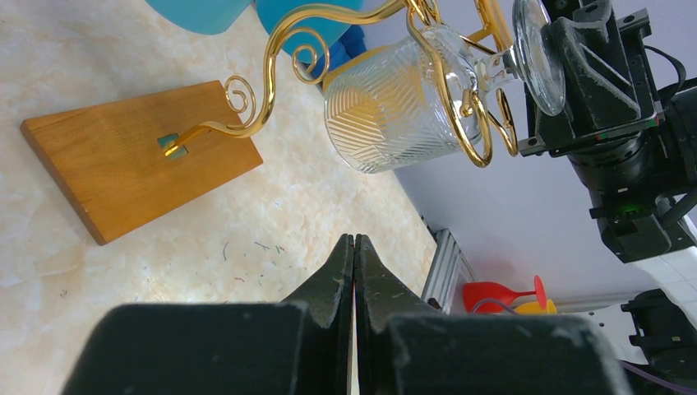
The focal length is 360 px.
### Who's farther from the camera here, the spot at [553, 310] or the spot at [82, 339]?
The spot at [553, 310]

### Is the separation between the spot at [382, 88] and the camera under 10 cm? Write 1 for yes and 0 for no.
0

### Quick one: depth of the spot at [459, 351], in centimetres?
3.1 cm

